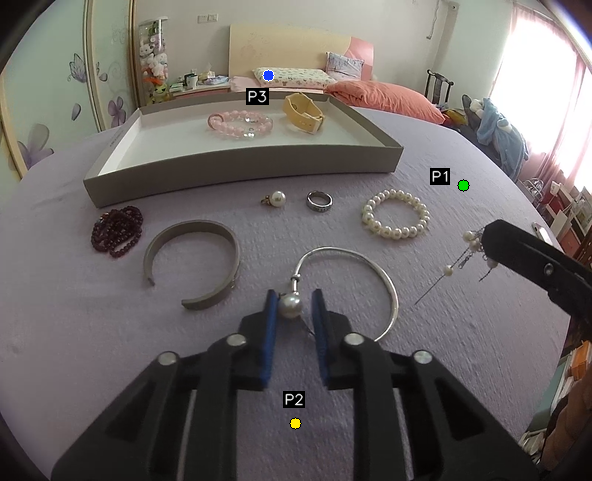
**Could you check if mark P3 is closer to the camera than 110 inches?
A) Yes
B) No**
A) Yes

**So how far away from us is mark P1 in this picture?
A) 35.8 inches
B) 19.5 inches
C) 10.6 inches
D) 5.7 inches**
C) 10.6 inches

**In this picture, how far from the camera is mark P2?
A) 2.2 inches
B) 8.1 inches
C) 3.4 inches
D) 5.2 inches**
C) 3.4 inches

